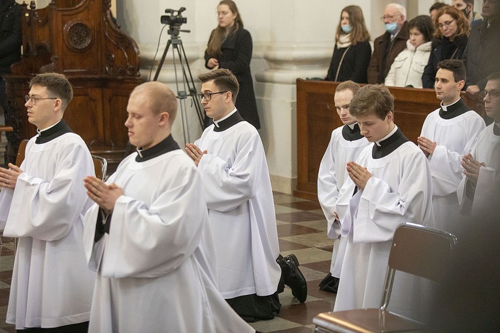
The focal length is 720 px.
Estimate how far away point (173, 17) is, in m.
9.336
